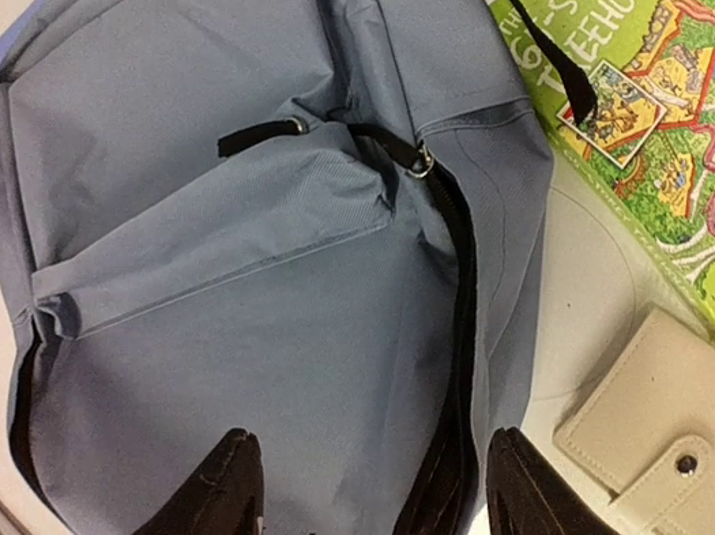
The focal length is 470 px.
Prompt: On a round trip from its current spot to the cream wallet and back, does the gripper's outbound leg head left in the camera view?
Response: no

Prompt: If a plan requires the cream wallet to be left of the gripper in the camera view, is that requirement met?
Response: no

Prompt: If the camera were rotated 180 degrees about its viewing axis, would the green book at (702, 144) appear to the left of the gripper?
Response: yes

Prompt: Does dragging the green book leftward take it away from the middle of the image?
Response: no

